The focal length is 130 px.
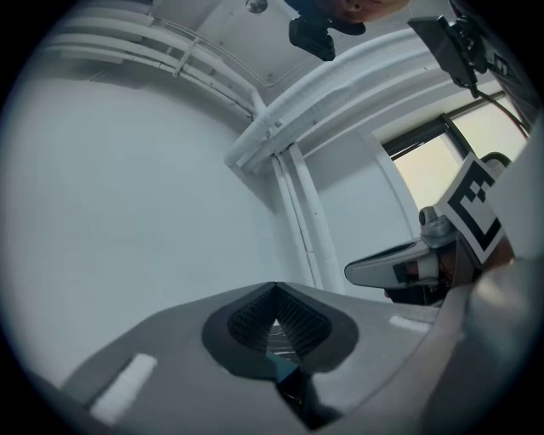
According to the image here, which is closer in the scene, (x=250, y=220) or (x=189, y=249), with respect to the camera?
(x=189, y=249)

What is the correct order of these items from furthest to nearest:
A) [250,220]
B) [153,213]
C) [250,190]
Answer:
[250,190] → [250,220] → [153,213]

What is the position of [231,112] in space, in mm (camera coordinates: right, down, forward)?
(-567, -1469, 1448)

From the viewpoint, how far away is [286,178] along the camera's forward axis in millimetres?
978

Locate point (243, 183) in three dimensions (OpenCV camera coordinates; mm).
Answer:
(-260, -311, 1122)

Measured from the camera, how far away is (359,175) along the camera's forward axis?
0.81 metres

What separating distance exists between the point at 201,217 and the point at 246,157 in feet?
2.29

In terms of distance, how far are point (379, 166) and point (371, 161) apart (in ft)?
0.25

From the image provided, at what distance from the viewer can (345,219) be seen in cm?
86.0

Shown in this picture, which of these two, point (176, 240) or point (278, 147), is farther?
point (278, 147)

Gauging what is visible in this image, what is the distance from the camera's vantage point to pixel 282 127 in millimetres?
861

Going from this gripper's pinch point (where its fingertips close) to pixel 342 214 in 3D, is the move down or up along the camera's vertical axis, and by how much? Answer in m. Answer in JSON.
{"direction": "up", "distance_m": 0.074}

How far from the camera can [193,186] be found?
741 mm

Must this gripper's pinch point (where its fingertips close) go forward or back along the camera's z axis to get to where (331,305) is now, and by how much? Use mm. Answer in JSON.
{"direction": "back", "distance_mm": 48}

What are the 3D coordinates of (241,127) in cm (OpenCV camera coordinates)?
(-41.0, -121.3, 149.9)

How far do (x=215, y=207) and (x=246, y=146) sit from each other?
53.1 centimetres

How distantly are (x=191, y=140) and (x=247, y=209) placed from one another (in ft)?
2.41

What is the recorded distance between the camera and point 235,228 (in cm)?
87.1

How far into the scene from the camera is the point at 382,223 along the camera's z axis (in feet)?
2.27

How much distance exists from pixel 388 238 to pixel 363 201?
11.89 inches

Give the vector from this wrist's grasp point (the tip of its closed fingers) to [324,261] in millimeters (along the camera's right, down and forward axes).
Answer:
(307, 213, 609)

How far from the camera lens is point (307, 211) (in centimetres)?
91.2

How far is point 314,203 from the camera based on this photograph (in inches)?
31.72

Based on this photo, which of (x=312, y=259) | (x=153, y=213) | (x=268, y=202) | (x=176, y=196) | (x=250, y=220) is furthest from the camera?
(x=268, y=202)

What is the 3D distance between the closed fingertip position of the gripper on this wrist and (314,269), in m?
0.76

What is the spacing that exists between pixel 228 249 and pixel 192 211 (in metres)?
0.32

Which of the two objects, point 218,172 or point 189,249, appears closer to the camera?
point 189,249
